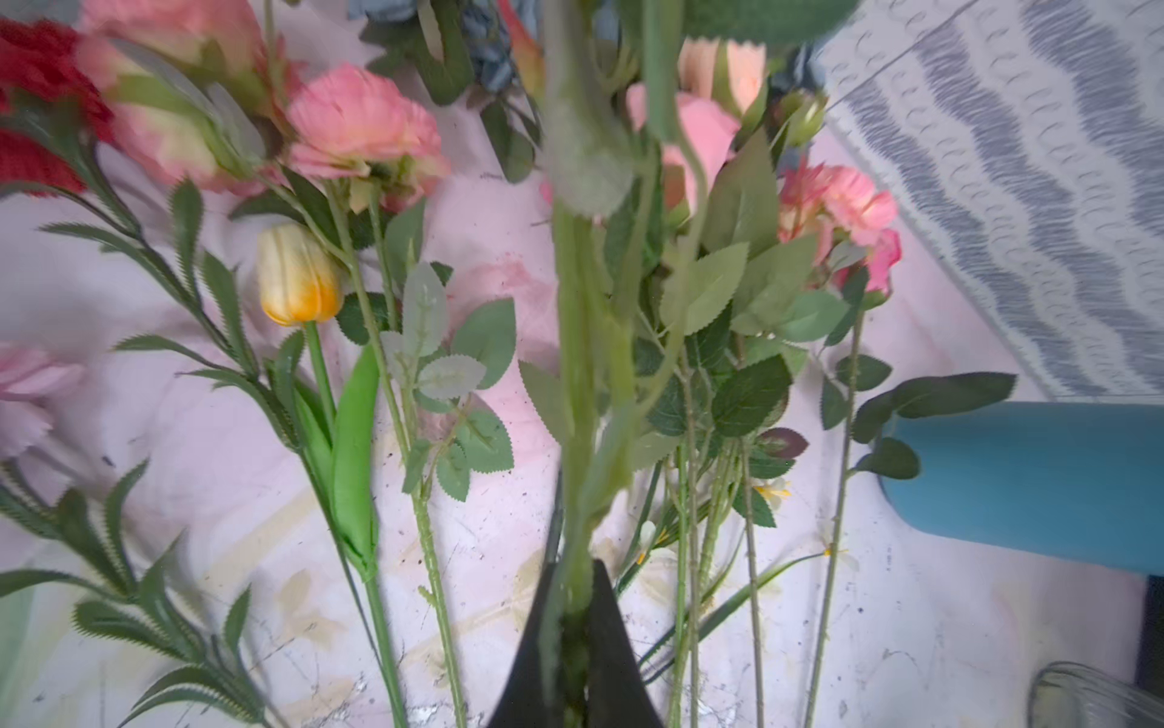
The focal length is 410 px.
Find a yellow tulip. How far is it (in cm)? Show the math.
Location: (297, 275)
Edge pixels: (288, 223), (306, 323)
Apparent size = sqrt((306 - 288)^2 + (323 - 223)^2) = 102 px
True size ≈ 4.3 cm
Depth = focal length * true size / apparent size = 410 * 4.3 / 102 = 17.3 cm
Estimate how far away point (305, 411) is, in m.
0.19
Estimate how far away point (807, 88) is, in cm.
23.7
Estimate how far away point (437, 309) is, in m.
0.18
